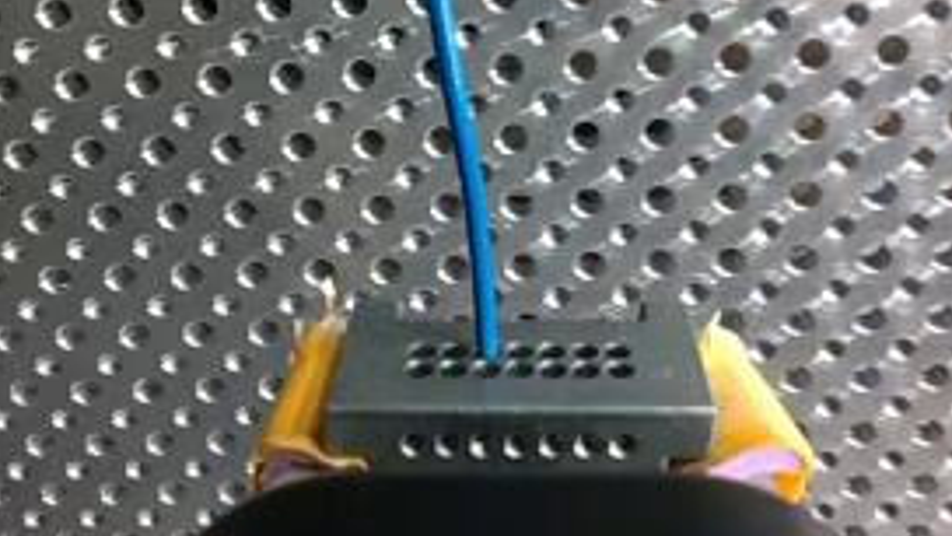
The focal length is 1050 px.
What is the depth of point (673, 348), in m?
0.118
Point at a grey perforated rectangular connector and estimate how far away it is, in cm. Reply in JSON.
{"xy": [589, 401], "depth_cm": 10.9}
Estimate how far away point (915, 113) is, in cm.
28.2
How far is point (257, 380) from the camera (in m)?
0.329
